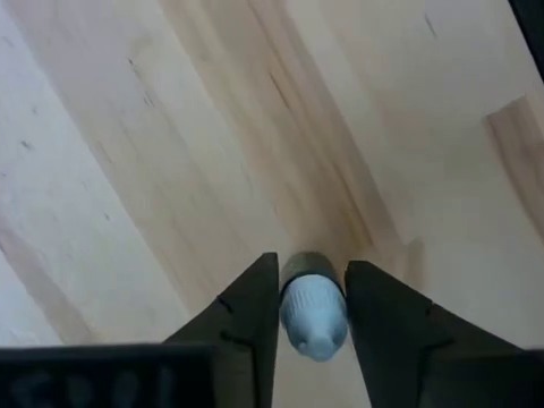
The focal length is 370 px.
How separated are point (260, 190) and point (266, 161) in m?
0.010

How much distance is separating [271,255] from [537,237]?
0.096 meters

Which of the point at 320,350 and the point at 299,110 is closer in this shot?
the point at 320,350

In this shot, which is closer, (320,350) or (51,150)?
(320,350)

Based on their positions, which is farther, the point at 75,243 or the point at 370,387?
the point at 75,243

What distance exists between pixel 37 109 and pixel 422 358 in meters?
0.132

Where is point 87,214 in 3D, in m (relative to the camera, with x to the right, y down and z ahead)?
(-0.063, 0.004, 0.127)

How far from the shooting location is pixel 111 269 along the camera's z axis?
0.129 m

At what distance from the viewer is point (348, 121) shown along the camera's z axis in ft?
0.397

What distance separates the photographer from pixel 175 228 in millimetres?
127

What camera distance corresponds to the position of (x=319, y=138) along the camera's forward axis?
0.400 feet

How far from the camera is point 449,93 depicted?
11.9cm

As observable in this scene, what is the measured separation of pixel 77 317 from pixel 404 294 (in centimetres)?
11.3

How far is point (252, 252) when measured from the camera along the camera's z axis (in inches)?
5.01

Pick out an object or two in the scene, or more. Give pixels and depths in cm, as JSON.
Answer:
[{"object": "small bottle", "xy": [312, 314], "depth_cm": 8.7}]

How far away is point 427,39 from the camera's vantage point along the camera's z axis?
4.60 inches

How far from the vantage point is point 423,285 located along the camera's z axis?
128 mm

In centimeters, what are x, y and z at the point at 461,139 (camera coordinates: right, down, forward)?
(6.4, -2.2, 12.1)
